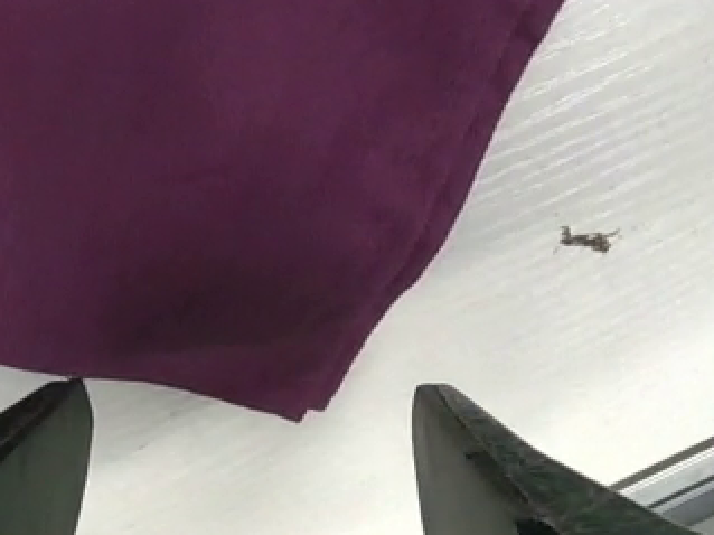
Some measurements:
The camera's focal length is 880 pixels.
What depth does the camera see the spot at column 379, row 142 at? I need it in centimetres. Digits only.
15.5
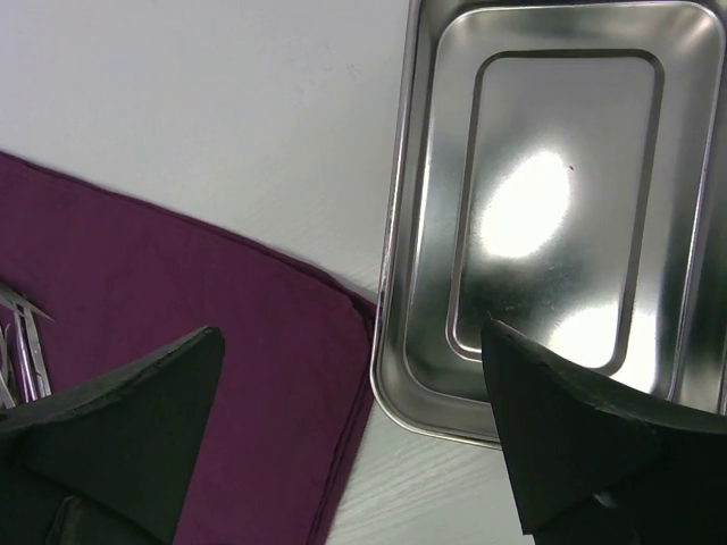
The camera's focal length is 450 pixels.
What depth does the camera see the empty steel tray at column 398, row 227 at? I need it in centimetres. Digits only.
24.9
